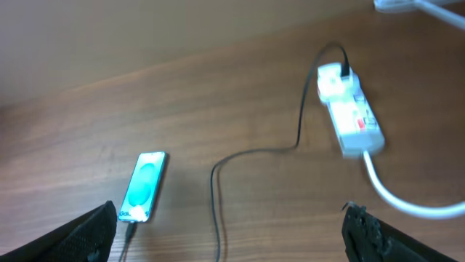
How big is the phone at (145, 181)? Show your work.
True size ≈ 14.3 cm
Edges: (132, 221), (156, 152)
Apparent size = √((156 - 132)² + (221 - 152)²) = 73 px
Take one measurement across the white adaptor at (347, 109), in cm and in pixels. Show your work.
True size ≈ 7.2 cm
Edges: (331, 116), (367, 101)
Apparent size = √((367 - 331)² + (116 - 101)²) = 39 px
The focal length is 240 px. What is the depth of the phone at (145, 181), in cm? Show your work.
Distance = focal length · true size / apparent size = 240 · 14.3 / 73 = 47.0 cm
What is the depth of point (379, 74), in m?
0.482
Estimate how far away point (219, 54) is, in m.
0.679
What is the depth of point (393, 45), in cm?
51.8
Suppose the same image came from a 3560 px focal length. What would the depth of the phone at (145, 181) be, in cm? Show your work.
Distance = focal length · true size / apparent size = 3560 · 14.3 / 73 = 697.4 cm
